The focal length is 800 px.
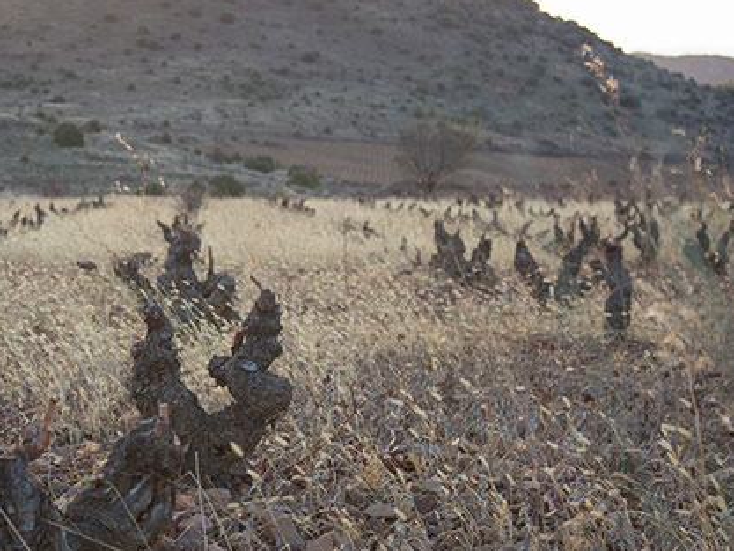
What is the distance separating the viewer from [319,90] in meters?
57.9

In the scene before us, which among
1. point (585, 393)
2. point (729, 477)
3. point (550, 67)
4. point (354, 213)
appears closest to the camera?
point (729, 477)

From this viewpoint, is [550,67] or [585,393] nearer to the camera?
[585,393]

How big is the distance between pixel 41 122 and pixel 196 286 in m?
31.5

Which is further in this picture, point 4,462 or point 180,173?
point 180,173

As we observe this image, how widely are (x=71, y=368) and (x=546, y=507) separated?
9.42 ft

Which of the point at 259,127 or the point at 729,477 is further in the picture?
the point at 259,127

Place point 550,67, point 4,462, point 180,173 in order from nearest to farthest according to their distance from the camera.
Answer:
point 4,462
point 180,173
point 550,67

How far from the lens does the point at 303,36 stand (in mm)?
71011

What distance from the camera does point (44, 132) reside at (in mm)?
31434

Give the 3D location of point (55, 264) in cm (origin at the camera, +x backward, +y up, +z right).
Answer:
(-922, 13, -373)

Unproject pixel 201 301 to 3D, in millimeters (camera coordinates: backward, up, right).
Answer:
(-6081, -202, -1280)

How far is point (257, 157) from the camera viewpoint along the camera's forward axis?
33762 mm

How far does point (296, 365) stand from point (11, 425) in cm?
170

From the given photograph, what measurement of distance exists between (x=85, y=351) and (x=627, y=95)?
59.9 m

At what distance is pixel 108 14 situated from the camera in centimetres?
6857

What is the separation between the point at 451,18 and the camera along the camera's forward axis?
7874 centimetres

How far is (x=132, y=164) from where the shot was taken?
26700mm

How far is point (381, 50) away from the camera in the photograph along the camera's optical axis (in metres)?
71.1

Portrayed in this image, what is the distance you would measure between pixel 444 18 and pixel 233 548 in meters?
79.7

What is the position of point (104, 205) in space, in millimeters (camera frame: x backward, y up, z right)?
(-17685, 1615, -5968)

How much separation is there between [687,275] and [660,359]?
3.42 m

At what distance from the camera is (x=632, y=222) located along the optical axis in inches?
502
